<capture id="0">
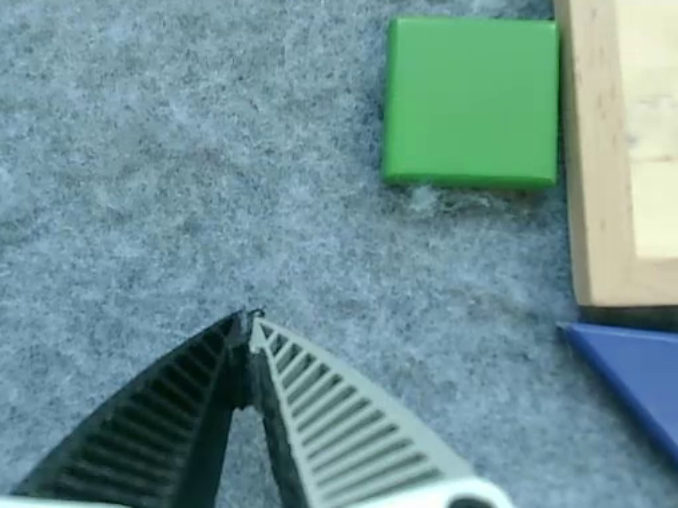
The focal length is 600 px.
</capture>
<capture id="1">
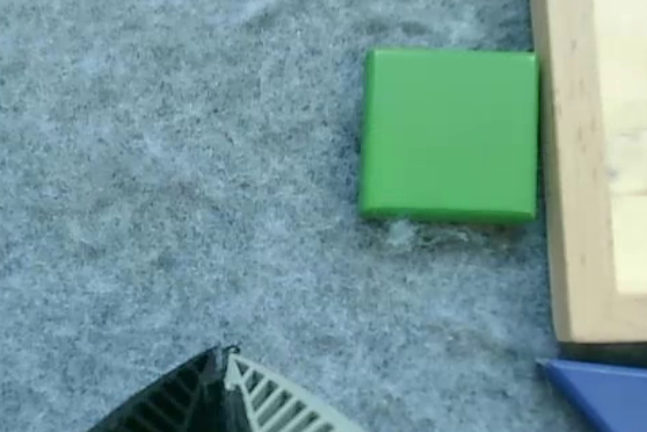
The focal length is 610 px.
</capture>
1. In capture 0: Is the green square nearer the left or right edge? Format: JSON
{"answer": "right"}
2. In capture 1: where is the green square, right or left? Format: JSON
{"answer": "right"}
